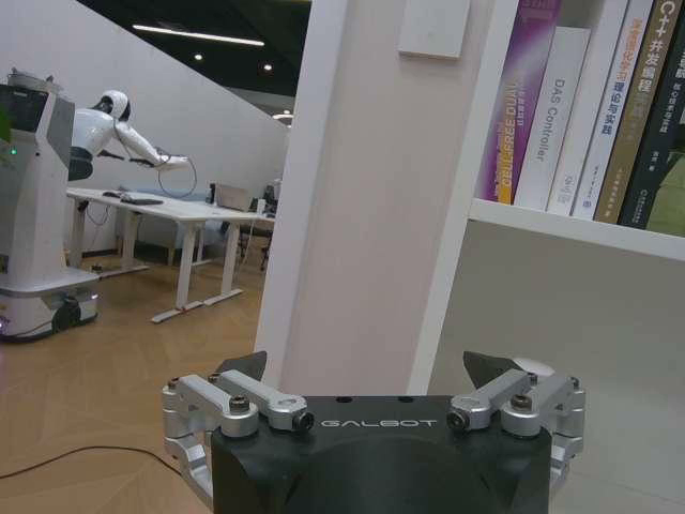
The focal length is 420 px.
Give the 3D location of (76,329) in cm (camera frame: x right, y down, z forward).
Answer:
(-155.9, 38.7, 244.3)

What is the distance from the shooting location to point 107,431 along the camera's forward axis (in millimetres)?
1646

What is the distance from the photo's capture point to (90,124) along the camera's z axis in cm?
236.8

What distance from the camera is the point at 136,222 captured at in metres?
3.62

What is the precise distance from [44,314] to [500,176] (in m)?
2.50

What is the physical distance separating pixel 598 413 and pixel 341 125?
551mm

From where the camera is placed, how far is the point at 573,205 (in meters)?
0.39

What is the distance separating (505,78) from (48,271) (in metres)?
2.53

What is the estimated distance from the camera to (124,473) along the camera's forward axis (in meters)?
1.45

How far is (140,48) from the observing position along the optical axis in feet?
13.17

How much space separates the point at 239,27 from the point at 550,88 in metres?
6.63

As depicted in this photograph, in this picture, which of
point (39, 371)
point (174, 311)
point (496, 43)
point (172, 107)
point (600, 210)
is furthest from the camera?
point (172, 107)

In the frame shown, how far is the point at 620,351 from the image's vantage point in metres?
0.57

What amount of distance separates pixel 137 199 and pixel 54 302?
1102 millimetres

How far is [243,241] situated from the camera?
16.172ft

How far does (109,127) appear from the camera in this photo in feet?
7.97

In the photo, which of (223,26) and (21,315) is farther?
(223,26)

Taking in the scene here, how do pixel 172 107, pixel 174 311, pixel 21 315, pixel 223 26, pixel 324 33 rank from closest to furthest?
pixel 324 33
pixel 21 315
pixel 174 311
pixel 172 107
pixel 223 26

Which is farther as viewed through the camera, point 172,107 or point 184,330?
point 172,107

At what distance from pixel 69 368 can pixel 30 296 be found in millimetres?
430

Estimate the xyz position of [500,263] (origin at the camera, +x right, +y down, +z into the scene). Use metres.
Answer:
(0.219, 0.001, 0.589)

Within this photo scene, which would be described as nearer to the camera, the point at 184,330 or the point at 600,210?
the point at 600,210

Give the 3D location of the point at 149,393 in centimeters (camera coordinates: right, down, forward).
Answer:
(-90.7, 60.9, 195.7)
